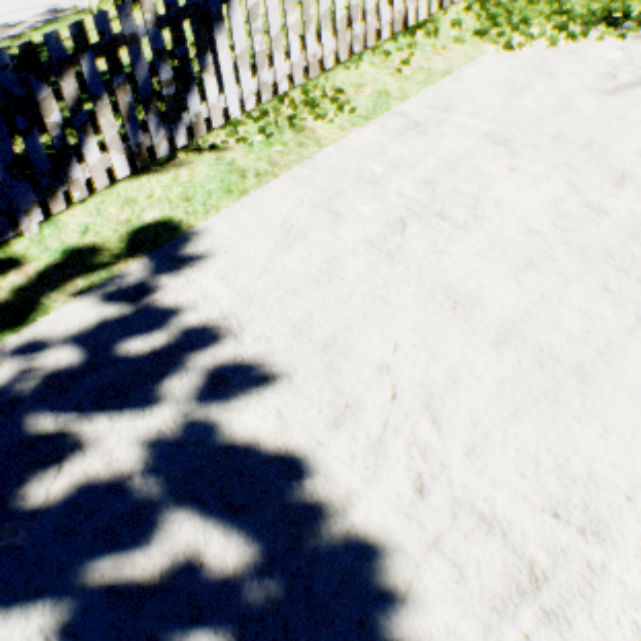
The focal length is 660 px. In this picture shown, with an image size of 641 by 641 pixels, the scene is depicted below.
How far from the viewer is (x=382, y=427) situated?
316 centimetres

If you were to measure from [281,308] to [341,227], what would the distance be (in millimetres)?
818

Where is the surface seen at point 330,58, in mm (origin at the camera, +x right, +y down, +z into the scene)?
(75, -2444, 5982)

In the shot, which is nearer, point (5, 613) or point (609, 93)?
point (5, 613)

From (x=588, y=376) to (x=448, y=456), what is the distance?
796mm

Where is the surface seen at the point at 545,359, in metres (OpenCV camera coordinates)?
(1.03, 0.16, 3.39)

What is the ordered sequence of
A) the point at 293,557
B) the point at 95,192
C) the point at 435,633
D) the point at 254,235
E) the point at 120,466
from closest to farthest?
the point at 435,633 → the point at 293,557 → the point at 120,466 → the point at 254,235 → the point at 95,192

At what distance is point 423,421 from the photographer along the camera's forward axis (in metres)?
3.17

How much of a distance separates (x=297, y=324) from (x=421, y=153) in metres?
1.92

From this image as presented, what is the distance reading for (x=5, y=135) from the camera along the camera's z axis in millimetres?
4083

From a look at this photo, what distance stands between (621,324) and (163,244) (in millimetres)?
2686

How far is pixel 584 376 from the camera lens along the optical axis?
130 inches

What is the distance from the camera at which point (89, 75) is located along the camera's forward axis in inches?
170

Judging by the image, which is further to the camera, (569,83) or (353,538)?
(569,83)

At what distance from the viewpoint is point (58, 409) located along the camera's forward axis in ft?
11.0

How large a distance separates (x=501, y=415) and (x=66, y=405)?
6.98 ft

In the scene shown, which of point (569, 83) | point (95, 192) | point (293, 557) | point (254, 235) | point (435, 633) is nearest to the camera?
point (435, 633)

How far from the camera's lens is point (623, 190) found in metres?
4.32

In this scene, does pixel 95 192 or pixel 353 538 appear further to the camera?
pixel 95 192

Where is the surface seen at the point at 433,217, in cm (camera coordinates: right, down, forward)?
(68, -67, 429)

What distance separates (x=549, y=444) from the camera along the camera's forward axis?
305 cm

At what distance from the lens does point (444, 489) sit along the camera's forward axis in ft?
9.58

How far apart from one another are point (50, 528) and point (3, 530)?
0.74 ft
